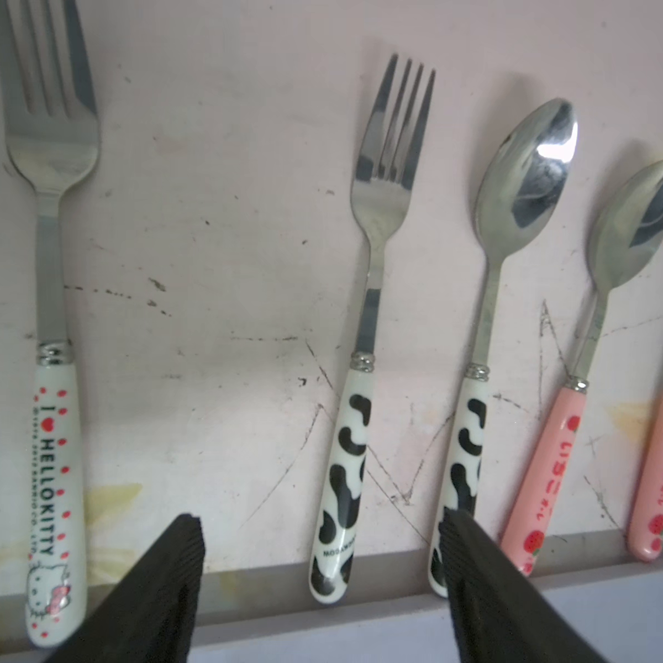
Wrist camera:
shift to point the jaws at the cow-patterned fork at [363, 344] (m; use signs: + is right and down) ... [+0.015, -0.020]
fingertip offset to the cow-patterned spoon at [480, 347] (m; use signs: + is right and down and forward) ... [+0.066, -0.010, +0.072]
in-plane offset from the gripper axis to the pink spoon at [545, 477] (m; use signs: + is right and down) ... [+0.096, +0.040]
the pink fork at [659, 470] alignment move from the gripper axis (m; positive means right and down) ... [+0.165, +0.054]
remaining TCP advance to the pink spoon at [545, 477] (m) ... 0.053
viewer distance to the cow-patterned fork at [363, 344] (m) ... 0.137
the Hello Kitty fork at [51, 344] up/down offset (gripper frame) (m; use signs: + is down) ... -0.035
